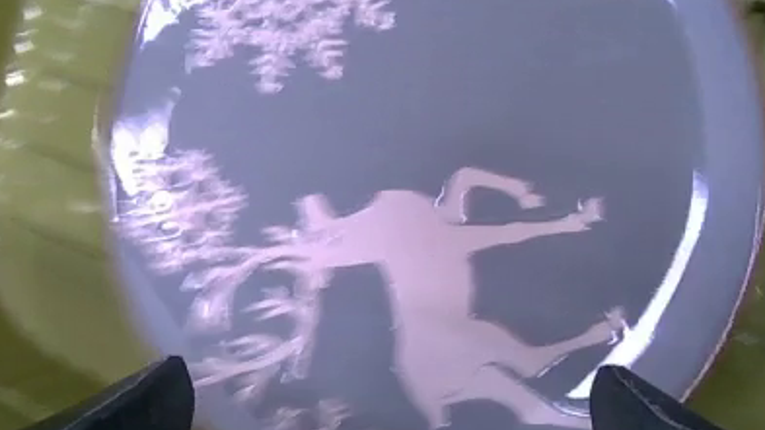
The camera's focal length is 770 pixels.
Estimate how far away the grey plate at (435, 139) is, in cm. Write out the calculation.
Real size ≈ 20.7 cm
Opposite edges: (117, 247), (757, 87)
Size in pixels = √((757 - 117)² + (247 - 87)²) = 660 px
Distance from the camera = focal length × real size / size in pixels = 770 × 20.7 / 660 = 24.1 cm
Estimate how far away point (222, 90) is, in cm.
25.4
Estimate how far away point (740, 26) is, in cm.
19.8
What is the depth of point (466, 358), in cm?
23.3
